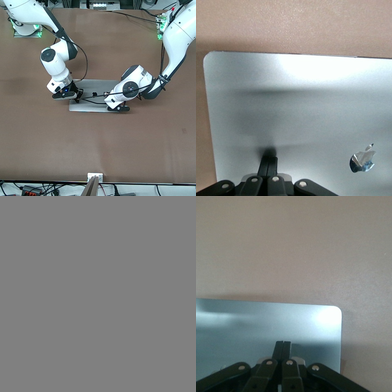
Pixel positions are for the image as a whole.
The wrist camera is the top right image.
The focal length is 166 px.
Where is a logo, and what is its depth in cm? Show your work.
Position in the image: (363, 159)
Opposite edges: (350, 168), (374, 154)
Apparent span = √((374 - 350)² + (168 - 154)²) = 28 px
Real span ≈ 3.2 cm
Distance from the camera = focal length × real span / apparent span = 166 × 3.2 / 28 = 19.0 cm
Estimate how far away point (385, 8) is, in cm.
13.8
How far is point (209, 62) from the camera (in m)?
0.124
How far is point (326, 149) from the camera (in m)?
0.176
